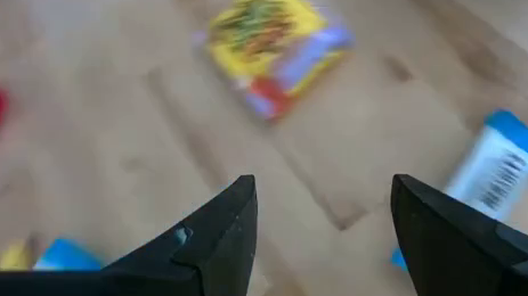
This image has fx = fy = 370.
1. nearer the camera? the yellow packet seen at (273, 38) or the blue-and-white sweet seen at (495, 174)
blue-and-white sweet
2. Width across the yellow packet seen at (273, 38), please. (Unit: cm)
6.8
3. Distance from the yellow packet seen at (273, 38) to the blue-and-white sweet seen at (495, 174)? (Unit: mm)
139
